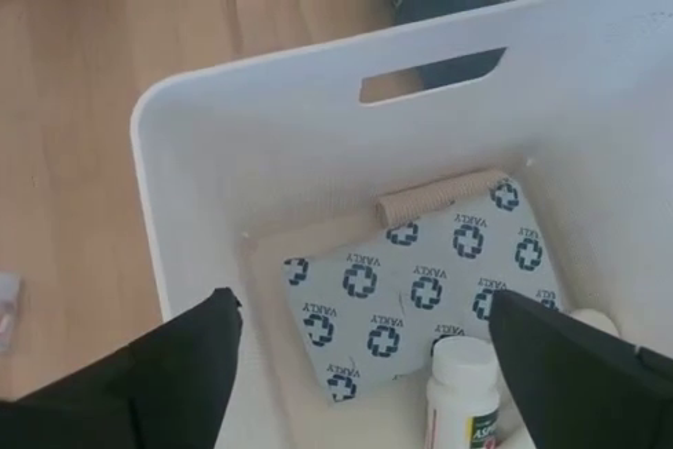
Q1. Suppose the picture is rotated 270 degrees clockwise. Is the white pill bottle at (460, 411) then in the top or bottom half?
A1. Top

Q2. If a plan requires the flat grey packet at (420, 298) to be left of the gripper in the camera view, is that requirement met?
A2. No

